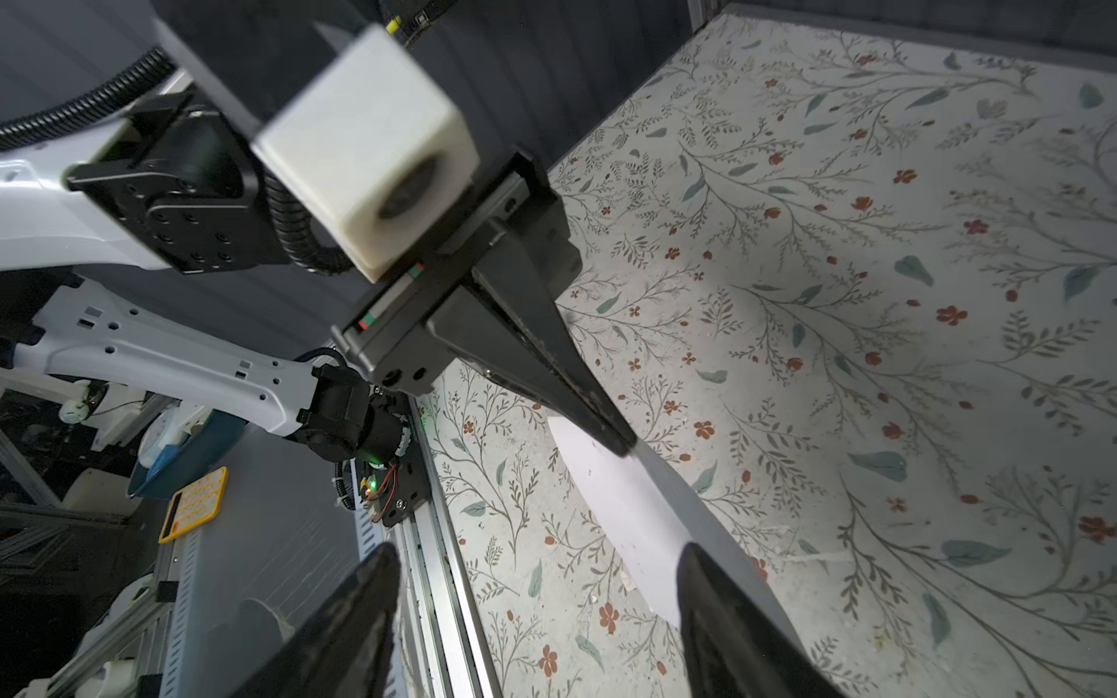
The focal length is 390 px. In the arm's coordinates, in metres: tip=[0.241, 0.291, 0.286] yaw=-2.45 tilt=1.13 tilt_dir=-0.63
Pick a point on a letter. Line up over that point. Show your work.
Letter: pixel (609, 483)
Going straight down, the gripper lands at: (700, 604)
Offset right in the picture: about 0.003 m
Offset up in the picture: about 0.032 m
Picture right, in the arm's axes = (cos(yaw), sin(yaw)) = (cos(-2.45), sin(-2.45)) = (-0.770, -0.638)
Picture up, in the arm's axes = (-sin(yaw), cos(yaw)) = (0.638, -0.770)
Move = offset right * picture right + offset up * picture up = 0.003 * (-0.770, -0.638) + 0.032 * (0.638, -0.770) = (0.018, -0.027) m
New position = tip + move = (0.241, 0.291) + (0.018, -0.027) = (0.259, 0.264) m
Distance to move = sqrt(0.018^2 + (-0.027)^2) = 0.032 m
Lined up already (within 0.02 m)? 0.032 >= 0.02, so no
